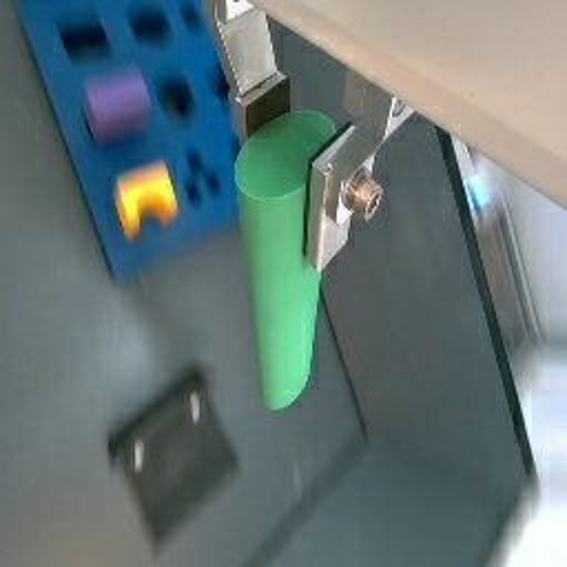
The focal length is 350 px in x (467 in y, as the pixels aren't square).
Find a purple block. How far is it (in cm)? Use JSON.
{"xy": [116, 105], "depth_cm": 32.2}
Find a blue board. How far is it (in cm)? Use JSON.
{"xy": [189, 125], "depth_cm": 40.7}
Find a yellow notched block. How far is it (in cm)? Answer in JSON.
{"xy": [149, 189], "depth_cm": 33.3}
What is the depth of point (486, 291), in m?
0.480
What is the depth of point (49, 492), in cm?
36.5
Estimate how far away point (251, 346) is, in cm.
48.5
